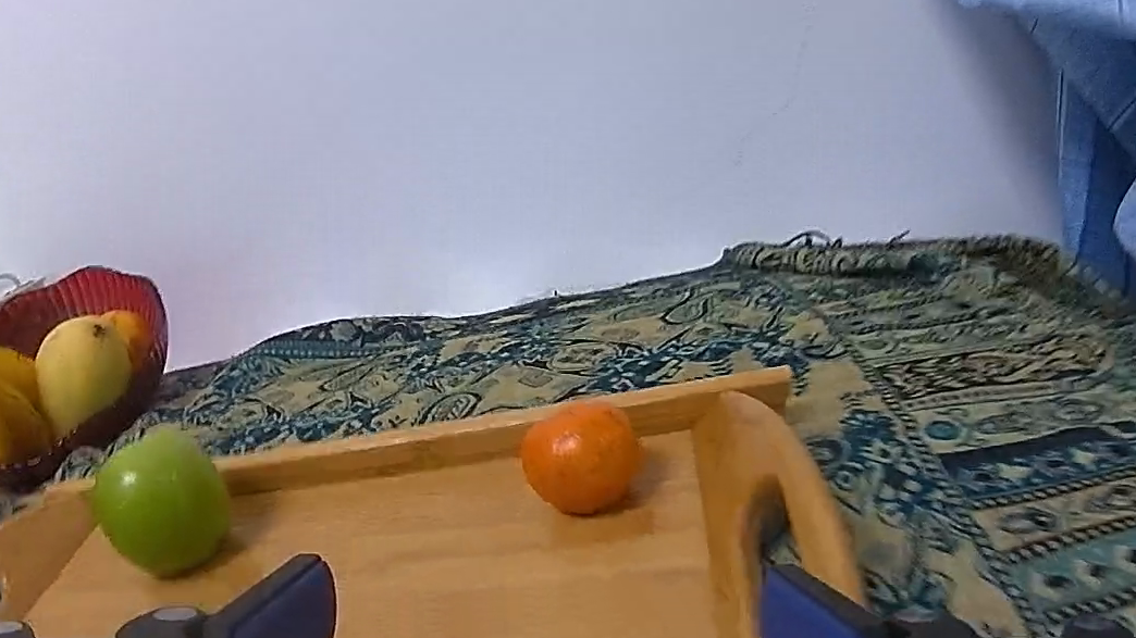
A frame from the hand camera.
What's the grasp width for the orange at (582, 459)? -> 4.2 centimetres.
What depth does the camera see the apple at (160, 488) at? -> 29.7 centimetres.
